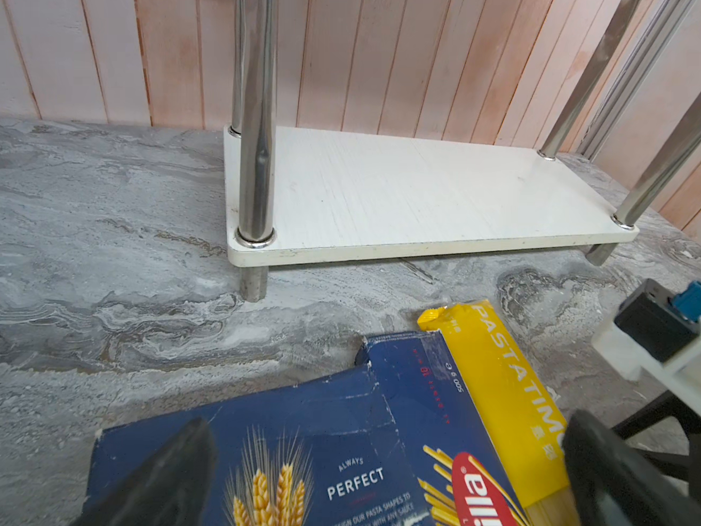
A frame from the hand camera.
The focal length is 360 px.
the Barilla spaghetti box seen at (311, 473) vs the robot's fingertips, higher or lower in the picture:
Lower.
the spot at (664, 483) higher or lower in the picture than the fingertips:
Lower.
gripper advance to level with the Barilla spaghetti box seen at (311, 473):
4cm.
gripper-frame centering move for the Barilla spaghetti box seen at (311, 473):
Left by 4cm, then down by 8cm.
